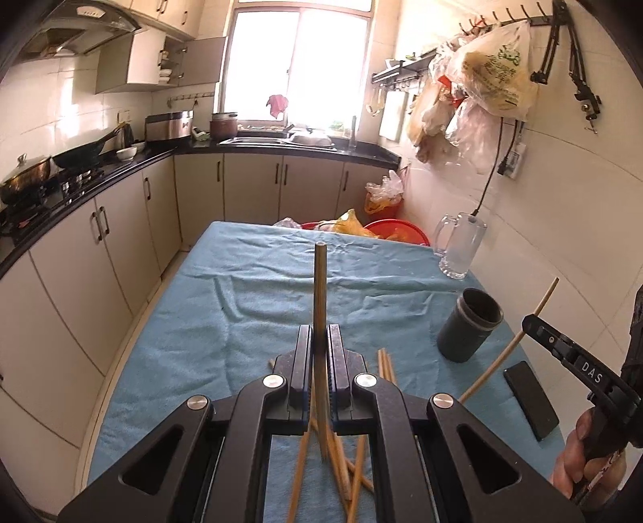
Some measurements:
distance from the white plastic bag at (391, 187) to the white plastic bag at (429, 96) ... 21 in
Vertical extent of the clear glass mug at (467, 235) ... 6 in
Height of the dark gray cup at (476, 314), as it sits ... 4 in
